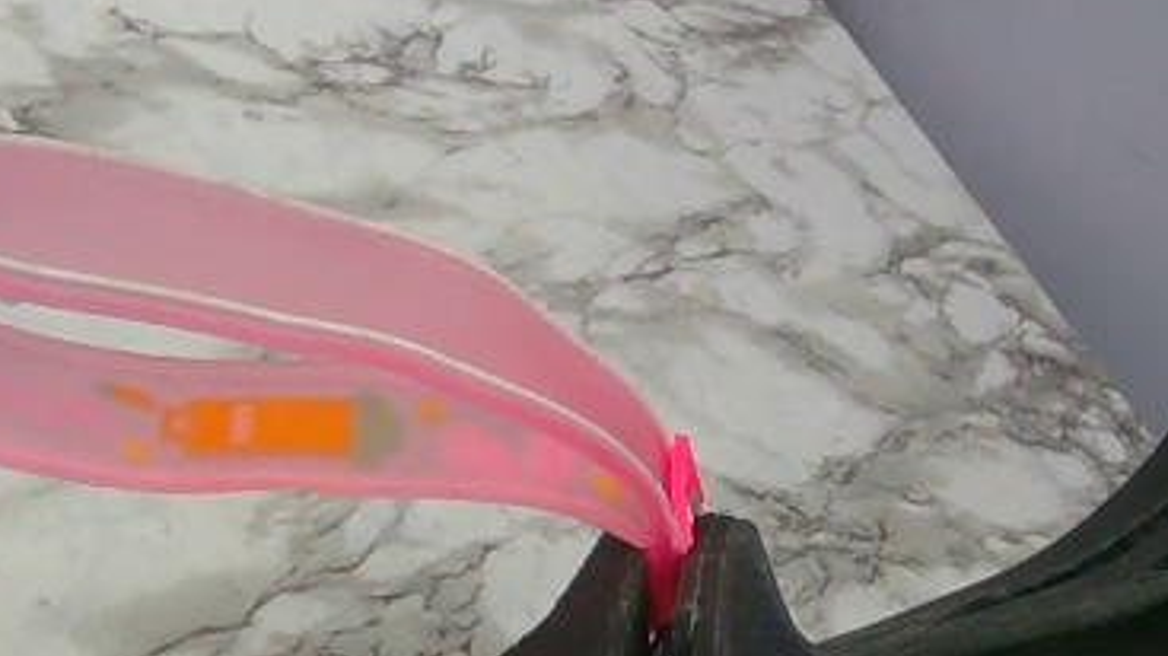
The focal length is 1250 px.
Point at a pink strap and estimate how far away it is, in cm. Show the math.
Pixel: (418, 377)
Edges: (224, 488), (295, 204)
Size in the image = √((295 - 224)² + (488 - 204)²) = 293 px
Actual size ≈ 2.8 cm
Depth = focal length · actual size / size in the image = 1250 · 2.8 / 293 = 11.9 cm
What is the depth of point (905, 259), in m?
0.674
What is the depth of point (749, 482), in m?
0.504
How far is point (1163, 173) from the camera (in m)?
0.712
